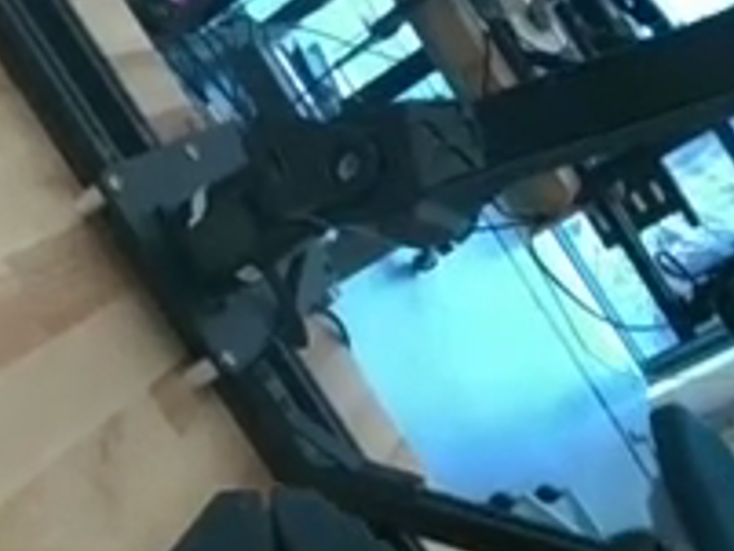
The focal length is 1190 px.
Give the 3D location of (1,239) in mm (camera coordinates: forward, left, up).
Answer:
(534, 170, 17)

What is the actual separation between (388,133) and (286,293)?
0.114m

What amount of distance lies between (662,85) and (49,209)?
0.290m

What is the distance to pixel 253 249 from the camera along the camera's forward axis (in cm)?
61.1

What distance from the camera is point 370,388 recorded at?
0.779 m

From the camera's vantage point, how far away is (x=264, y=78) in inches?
108.59

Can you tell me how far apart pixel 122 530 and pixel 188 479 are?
67 millimetres

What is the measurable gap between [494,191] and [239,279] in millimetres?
143

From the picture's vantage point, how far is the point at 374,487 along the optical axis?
2.065 feet

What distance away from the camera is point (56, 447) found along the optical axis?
19.22 inches

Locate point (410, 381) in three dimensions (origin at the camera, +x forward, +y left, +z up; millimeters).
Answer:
(3028, -99, -269)

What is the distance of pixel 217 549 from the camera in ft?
0.289

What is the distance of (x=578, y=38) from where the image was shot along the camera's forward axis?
7.144 feet

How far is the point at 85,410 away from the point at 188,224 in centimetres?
14.4

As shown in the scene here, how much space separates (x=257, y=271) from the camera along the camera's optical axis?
63.0cm

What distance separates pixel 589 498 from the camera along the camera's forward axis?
3.637 m

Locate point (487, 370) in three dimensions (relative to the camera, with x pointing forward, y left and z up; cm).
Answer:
(353.3, -33.4, -28.0)

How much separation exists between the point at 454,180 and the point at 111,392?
0.617 feet
